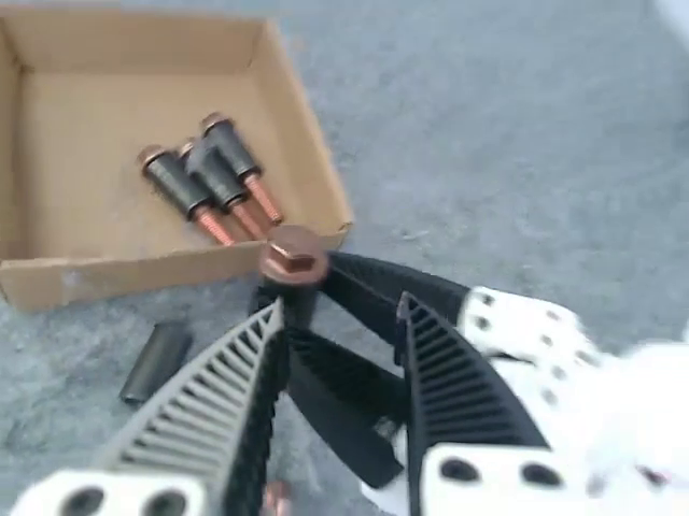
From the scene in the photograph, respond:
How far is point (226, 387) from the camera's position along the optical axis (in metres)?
0.098

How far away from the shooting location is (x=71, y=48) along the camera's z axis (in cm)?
25.7

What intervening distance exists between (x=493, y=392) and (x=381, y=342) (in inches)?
5.97

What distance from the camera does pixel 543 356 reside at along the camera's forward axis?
0.128 m

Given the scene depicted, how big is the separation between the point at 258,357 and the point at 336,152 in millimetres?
211

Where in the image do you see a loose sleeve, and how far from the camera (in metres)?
(156, 361), 0.197 metres

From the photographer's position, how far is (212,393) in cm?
9.6

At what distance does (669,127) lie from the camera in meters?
0.417

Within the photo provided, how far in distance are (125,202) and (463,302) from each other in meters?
0.178

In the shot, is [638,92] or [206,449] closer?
[206,449]

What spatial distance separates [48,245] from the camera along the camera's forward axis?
0.220m

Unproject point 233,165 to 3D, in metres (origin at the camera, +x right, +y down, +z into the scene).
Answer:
(-0.057, -0.050, 0.254)

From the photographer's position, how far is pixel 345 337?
23.9cm

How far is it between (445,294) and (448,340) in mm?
43

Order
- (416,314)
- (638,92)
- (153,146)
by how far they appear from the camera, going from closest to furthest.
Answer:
(416,314), (153,146), (638,92)

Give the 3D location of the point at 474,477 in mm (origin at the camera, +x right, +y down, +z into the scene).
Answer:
(20, 33, 74)

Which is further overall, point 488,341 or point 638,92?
point 638,92

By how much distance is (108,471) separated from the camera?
0.076 metres
